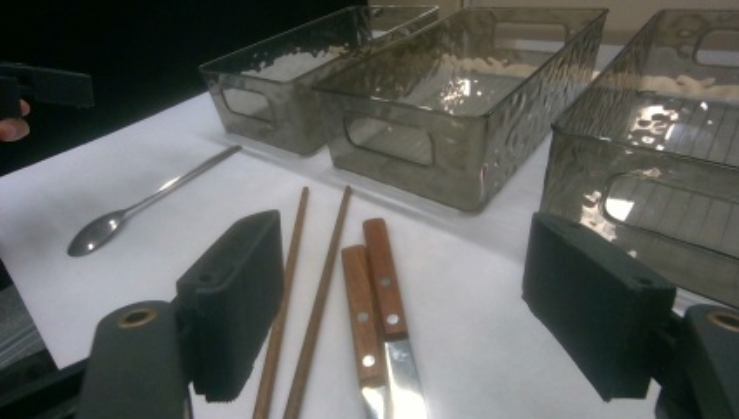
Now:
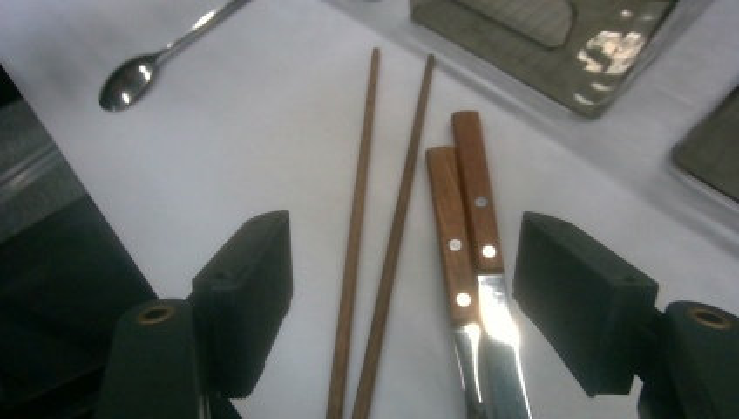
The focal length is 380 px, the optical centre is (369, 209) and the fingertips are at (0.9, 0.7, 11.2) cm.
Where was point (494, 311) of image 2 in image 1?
[400, 370]
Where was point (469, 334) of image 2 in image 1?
[375, 391]
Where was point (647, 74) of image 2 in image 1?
[513, 180]
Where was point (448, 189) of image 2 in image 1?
[358, 275]
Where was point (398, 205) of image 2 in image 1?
[317, 296]
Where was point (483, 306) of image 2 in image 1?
[390, 367]
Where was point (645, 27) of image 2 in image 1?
[476, 138]
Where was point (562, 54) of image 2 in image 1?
[436, 170]
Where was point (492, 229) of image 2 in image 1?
[396, 302]
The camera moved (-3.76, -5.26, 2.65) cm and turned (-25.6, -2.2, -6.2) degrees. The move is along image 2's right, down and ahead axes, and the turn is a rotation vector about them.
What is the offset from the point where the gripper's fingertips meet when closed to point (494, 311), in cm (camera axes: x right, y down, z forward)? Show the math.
Match in image 1: (400, 370)
Lens distortion: small
Corrected for the turn = (400, 370) rotated by (25.6, 2.2, 6.2) degrees = (404, 195)
Parallax in y = 195 − 311 = -116 px
Pixels from centre = 195 − 209 = -14 px
Depth = (focal length × move down − pixels from centre × move ahead) / parallax = (380 × (-5.26) − (-14) × 2.65) / (-116) = (-1998.8 − (-37.1)) / (-116) = -1961.7 / (-116) = 16.9 cm
Right of the camera = (x − centre x) × depth / focal length = (494 − 369) × 16.9 / 380 = 5.6 cm
Down from the camera = (y − centre y) × depth / focal length = (311 − 209) × 16.9 / 380 = 4.5 cm
From the fingertips = (right, down, depth) − fingertips = (5.6, 4.5, 16.9) − (0.9, 0.7, 11.2) = (4.7, 3.8, 5.7) cm
If I closed now, would that point be between the fingertips? no
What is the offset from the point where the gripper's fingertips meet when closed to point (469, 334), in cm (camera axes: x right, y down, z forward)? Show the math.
Match in image 1: (375, 391)
Lens distortion: small
Corrected for the turn = (375, 391) rotated by (25.6, 2.2, 6.2) degrees = (379, 210)
Parallax in y = 210 − 334 = -124 px
Pixels from centre = 210 − 209 = 1 px
Depth = (focal length × move down − pixels from centre × move ahead) / parallax = (380 × (-5.26) − 1 × 2.65) / (-124) = (-1998.8 − 2.65) / (-124) = -2001.45 / (-124) = 16.1 cm
Right of the camera = (x − centre x) × depth / focal length = (469 − 369) × 16.1 / 380 = 4.2 cm
Down from the camera = (y − centre y) × depth / focal length = (334 − 209) × 16.1 / 380 = 5.3 cm
From the fingertips = (right, down, depth) − fingertips = (4.2, 5.3, 16.1) − (0.9, 0.7, 11.2) = (3.3, 4.6, 4.9) cm
If I closed now, would that point be between the fingertips? no
